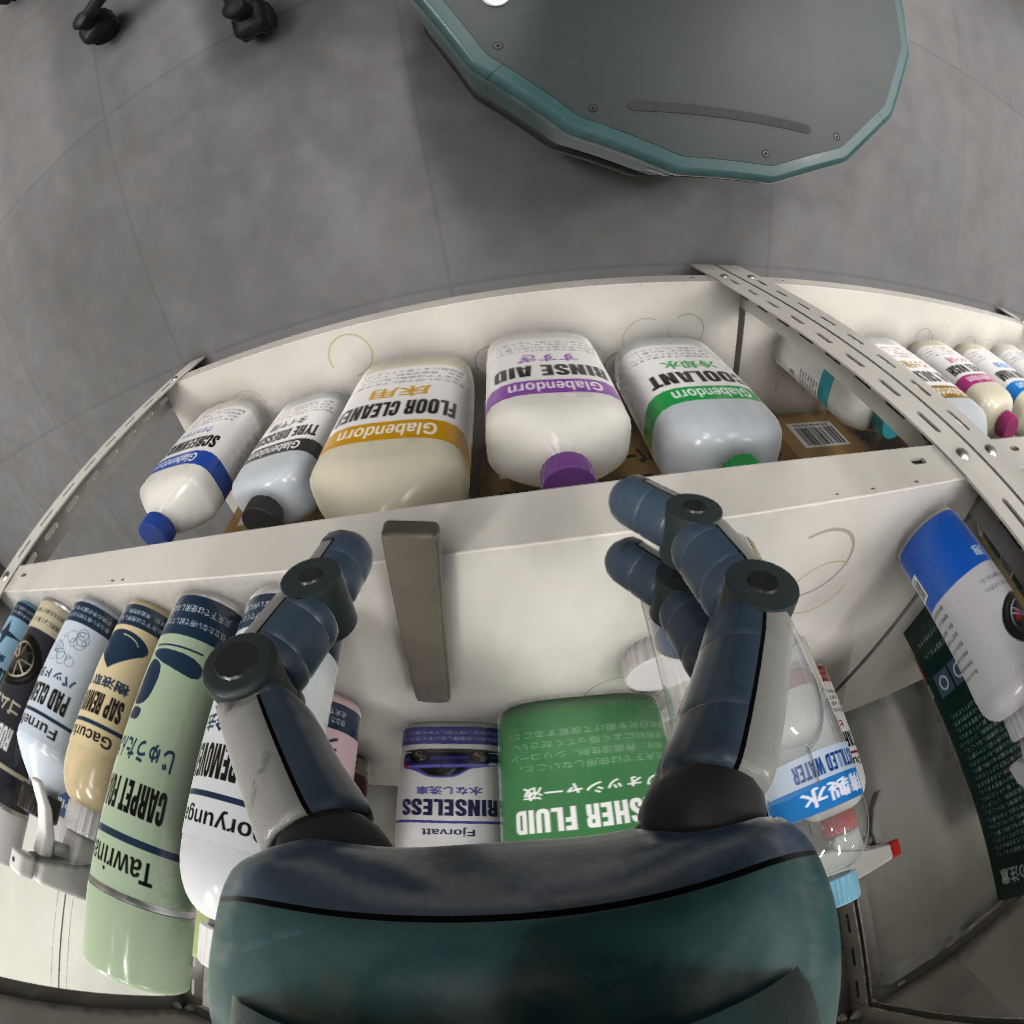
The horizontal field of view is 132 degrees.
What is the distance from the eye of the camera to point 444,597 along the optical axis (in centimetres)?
21.9

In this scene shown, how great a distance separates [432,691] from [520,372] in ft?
1.053

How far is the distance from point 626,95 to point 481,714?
52.5cm

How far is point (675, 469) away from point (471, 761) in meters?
0.320

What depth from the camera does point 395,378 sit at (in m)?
0.505

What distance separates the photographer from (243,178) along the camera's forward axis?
1.409 ft

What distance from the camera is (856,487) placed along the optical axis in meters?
0.189

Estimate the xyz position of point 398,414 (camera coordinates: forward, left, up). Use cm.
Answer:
(43.7, 11.6, 9.9)

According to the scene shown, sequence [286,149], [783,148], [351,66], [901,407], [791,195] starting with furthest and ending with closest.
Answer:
[791,195] > [286,149] > [351,66] > [783,148] > [901,407]

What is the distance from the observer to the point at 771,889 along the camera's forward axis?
0.98 inches

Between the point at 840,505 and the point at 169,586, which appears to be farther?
the point at 169,586

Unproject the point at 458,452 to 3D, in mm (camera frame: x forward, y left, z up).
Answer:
(412, 50, 56)

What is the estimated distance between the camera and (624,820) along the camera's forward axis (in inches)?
9.16

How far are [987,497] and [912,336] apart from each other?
24.13 inches

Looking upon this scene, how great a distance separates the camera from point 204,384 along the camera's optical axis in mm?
548

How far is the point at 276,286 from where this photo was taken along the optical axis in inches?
21.79

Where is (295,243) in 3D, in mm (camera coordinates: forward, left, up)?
(513, 315, 391)

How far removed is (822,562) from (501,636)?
0.643ft

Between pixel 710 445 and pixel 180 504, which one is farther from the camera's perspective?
pixel 180 504

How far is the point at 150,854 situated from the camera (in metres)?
0.107

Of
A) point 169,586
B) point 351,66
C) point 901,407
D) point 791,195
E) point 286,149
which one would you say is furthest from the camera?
point 791,195

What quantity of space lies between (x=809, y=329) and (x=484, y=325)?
38.2 cm

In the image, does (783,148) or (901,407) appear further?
(783,148)
